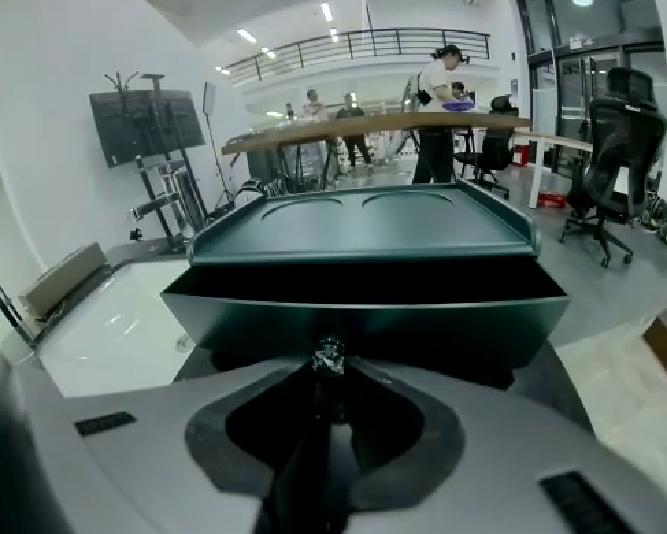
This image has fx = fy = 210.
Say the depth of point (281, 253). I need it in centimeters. Depth: 11.4 cm.
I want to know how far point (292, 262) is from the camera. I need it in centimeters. 11.3 cm or so.
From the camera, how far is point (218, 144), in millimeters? Point (218, 144) sits about 2318 mm away.
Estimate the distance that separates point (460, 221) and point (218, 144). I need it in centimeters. It comes to 320.6 cm.
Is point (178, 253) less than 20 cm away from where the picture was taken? Nope.
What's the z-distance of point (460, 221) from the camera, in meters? Approximately 0.126 m.
